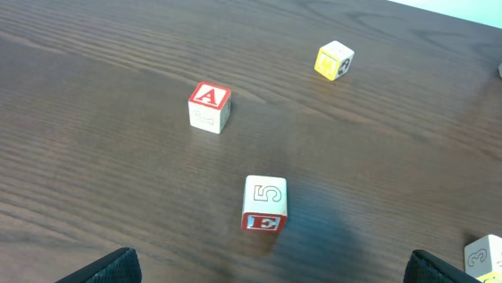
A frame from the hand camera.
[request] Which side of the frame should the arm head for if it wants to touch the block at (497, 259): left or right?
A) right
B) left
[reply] A
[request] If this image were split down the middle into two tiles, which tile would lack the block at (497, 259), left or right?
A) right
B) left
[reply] B
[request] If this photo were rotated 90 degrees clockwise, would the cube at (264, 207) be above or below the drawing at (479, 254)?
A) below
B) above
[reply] B
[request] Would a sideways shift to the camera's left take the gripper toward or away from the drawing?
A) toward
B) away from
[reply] B
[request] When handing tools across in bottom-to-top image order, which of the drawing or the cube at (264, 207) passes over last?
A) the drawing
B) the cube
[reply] B
